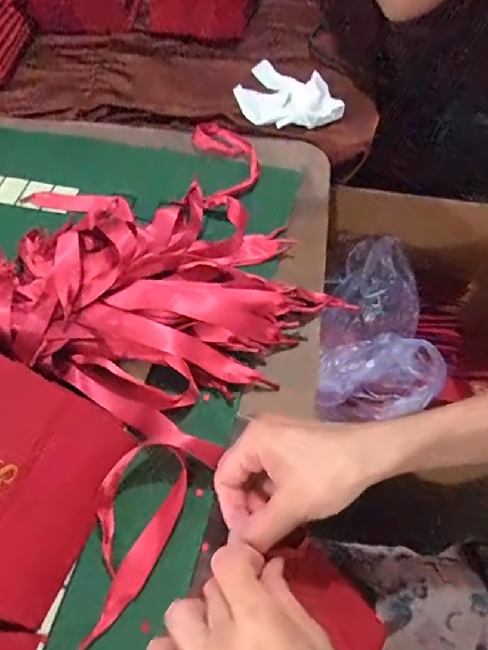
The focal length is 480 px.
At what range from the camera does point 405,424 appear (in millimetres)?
308

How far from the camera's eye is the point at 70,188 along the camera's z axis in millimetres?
534

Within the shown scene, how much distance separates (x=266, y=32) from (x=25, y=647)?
751mm

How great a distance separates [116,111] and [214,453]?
44.3cm

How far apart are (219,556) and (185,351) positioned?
17.0 cm

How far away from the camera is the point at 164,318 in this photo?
0.403 m

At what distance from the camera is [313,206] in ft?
1.748

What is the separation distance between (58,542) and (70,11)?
710 millimetres

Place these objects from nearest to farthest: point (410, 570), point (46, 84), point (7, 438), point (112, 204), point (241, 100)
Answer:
point (7, 438) < point (410, 570) < point (112, 204) < point (241, 100) < point (46, 84)

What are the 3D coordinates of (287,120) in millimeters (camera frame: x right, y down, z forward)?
(53, -246, 570)

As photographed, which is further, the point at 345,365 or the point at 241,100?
the point at 345,365

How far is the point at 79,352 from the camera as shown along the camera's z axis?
1.354ft

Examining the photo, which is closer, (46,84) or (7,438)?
(7,438)

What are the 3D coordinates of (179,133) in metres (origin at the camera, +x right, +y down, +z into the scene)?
(-0.078, -0.234, 0.581)

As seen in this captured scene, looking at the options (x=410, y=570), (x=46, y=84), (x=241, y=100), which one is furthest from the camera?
(x=46, y=84)

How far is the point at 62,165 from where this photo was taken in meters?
0.550

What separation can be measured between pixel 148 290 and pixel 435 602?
363 mm

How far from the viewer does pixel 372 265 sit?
674 millimetres

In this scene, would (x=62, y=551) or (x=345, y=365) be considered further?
(x=345, y=365)

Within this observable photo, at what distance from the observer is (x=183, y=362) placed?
0.398 metres

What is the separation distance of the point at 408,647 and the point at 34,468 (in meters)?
0.325

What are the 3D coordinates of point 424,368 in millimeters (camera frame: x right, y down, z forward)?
(242, 59, 637)

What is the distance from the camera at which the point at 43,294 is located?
41.7cm
